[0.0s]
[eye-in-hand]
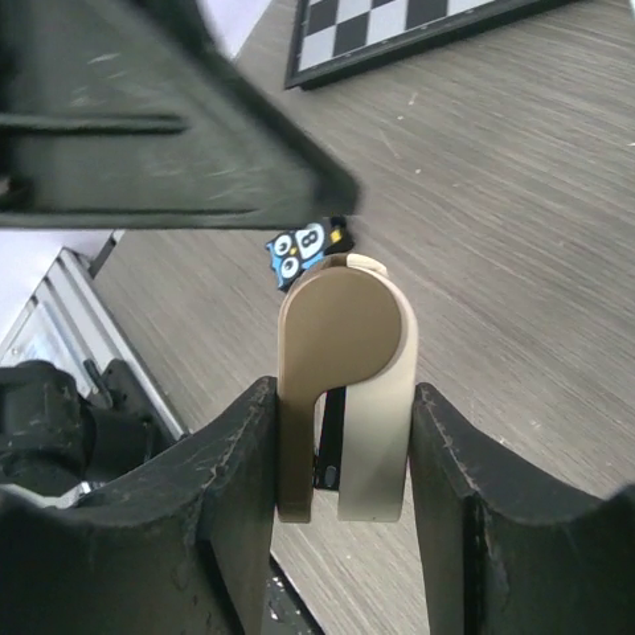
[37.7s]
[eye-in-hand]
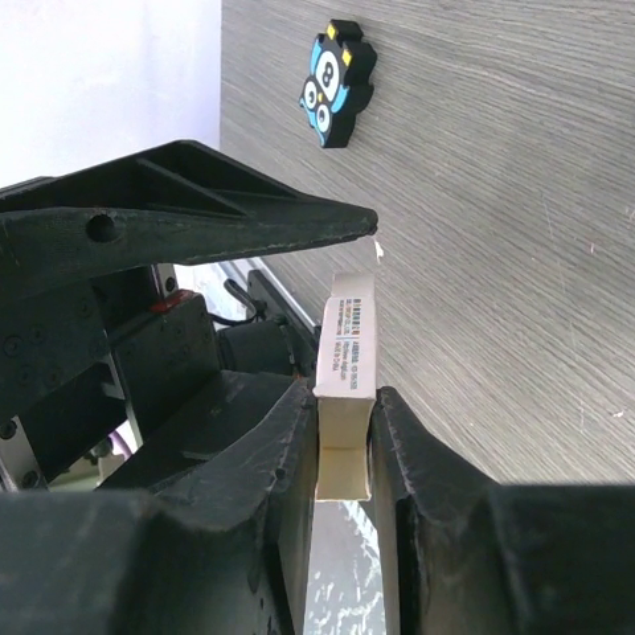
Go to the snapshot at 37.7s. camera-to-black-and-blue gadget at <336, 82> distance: 35.5 cm.
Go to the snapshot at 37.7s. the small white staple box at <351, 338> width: 1.4 cm.
